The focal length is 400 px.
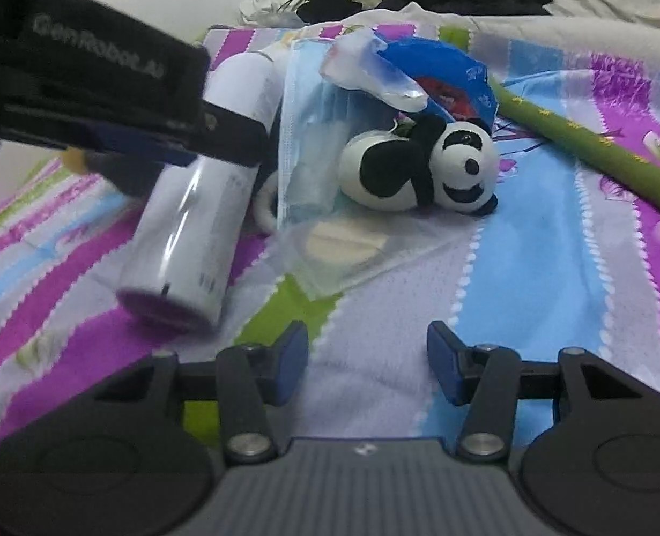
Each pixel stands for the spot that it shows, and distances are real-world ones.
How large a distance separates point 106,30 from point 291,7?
76.22 inches

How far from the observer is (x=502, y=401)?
7.5 cm

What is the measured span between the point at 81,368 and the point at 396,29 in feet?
1.935

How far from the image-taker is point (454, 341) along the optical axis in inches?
4.76

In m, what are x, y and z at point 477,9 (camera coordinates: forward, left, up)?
(0.709, -0.322, 0.575)

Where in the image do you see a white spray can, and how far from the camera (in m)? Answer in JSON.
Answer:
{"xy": [200, 203], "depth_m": 0.219}

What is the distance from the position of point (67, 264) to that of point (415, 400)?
0.318 meters

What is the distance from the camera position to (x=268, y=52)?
321 millimetres

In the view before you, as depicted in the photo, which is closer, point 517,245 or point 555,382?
point 555,382

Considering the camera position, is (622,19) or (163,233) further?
(622,19)

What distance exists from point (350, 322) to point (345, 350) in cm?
1.8

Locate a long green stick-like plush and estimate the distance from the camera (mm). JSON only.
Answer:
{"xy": [629, 161], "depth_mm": 240}

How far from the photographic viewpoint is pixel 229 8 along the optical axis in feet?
5.158

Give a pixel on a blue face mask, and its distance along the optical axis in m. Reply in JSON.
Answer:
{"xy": [308, 128], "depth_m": 0.304}

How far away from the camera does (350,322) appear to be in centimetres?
20.3

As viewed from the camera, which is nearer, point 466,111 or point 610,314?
point 610,314

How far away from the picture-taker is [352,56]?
249 millimetres

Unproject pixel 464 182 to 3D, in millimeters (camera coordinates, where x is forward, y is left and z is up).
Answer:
(234, -83, 53)

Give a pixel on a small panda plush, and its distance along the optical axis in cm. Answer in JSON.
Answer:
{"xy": [423, 171], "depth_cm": 23.9}

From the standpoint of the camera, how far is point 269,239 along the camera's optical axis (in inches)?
11.18

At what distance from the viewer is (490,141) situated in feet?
0.774
